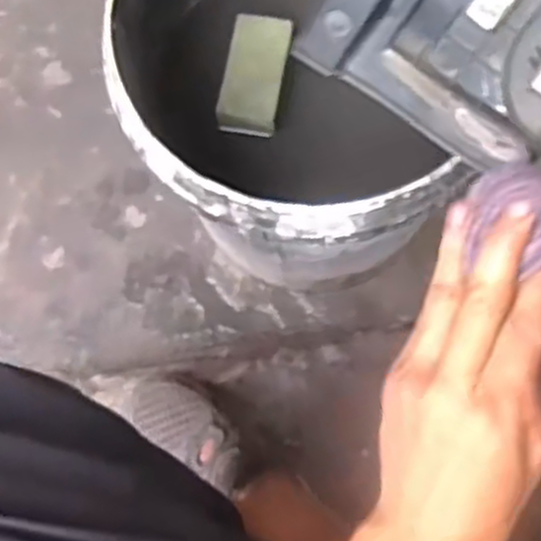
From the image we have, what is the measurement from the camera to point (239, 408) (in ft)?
2.64

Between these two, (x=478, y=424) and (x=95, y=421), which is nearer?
(x=478, y=424)

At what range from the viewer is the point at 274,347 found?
2.728ft

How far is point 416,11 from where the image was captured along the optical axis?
14.72 inches

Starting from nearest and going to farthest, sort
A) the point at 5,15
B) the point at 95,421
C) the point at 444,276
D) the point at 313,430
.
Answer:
the point at 444,276 → the point at 95,421 → the point at 313,430 → the point at 5,15

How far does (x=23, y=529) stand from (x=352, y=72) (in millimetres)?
267

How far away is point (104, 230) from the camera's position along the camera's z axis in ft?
2.95

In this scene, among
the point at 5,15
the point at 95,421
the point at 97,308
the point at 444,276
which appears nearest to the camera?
the point at 444,276

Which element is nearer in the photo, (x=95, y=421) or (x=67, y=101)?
(x=95, y=421)

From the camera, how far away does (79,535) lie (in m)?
0.39

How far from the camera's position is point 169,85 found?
0.68m

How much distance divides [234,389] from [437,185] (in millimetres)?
370

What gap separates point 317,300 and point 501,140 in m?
0.48

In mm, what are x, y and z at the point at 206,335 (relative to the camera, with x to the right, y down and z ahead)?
(-68, 68, 856)

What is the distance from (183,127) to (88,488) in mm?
368

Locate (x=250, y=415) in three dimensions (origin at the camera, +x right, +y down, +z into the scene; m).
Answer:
(-0.019, 0.143, 0.800)

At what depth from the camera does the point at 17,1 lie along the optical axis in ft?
3.18

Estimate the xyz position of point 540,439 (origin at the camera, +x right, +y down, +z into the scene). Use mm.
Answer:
(126, 78, 373)

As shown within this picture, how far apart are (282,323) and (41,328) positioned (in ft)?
0.85

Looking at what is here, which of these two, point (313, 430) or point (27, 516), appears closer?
point (27, 516)

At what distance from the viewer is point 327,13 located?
0.38 meters

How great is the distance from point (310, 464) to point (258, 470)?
0.09 metres

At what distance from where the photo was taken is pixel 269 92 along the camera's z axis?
649 mm
